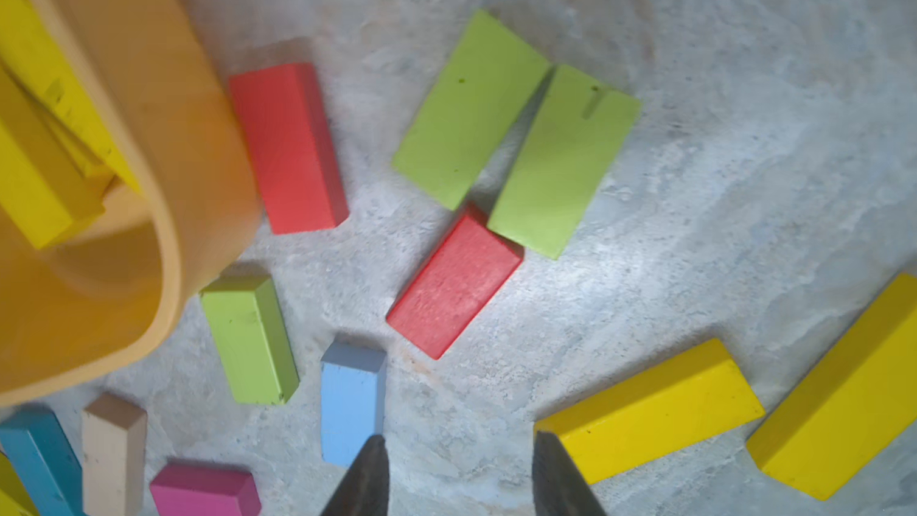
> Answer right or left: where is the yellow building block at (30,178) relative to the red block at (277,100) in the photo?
left
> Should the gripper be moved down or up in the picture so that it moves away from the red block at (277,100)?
down
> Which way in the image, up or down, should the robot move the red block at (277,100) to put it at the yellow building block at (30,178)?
down
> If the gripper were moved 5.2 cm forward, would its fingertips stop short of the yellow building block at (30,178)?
Yes.
